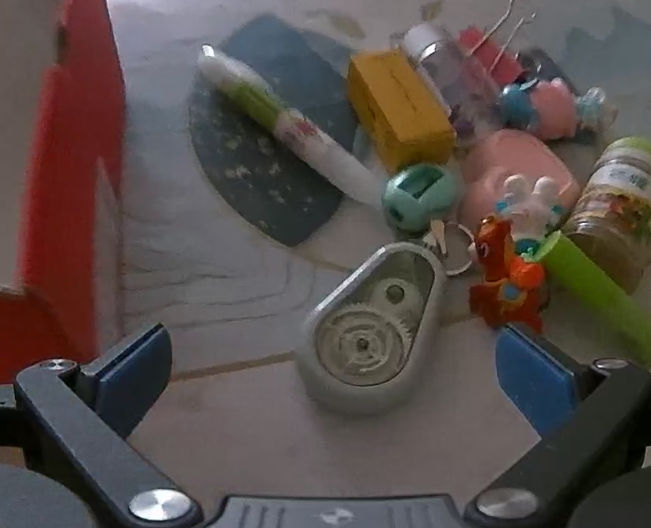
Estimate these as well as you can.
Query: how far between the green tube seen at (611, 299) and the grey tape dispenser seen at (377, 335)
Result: It comes to 4.0 inches.
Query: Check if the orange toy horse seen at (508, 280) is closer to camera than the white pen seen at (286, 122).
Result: yep
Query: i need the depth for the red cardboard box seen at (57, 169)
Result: That's 7.1 inches.
